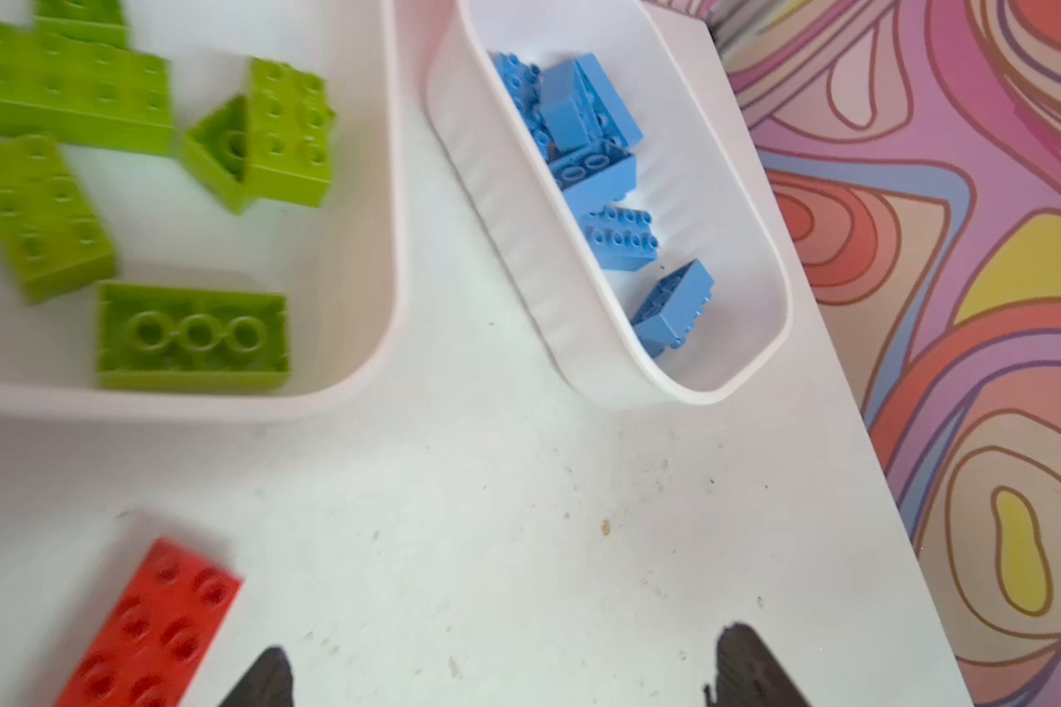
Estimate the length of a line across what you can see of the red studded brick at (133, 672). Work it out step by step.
Physical span ≈ 3.1 cm
Edge pixels: (89, 649), (182, 698)
Apparent span = √((182 − 89)² + (698 − 649)²) = 105 px
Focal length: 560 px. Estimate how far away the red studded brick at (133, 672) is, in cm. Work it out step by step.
Distance = focal length × physical span / apparent span = 560 × 3.1 / 105 = 16.5 cm
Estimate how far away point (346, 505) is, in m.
0.236
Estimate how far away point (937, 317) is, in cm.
47.7
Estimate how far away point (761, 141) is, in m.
0.585
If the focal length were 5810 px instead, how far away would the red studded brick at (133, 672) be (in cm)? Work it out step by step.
Distance = focal length × physical span / apparent span = 5810 × 3.1 / 105 = 171.5 cm
